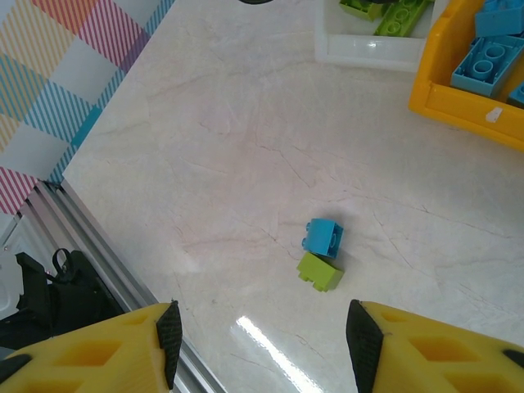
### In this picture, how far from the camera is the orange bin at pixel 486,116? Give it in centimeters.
24 cm

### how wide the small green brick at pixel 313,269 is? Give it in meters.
0.02 m

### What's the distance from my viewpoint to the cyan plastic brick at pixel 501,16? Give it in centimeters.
24 cm

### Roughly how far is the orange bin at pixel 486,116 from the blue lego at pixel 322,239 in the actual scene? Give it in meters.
0.16 m

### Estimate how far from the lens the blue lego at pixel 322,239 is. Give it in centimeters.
29 cm

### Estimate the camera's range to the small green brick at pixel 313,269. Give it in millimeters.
282 mm

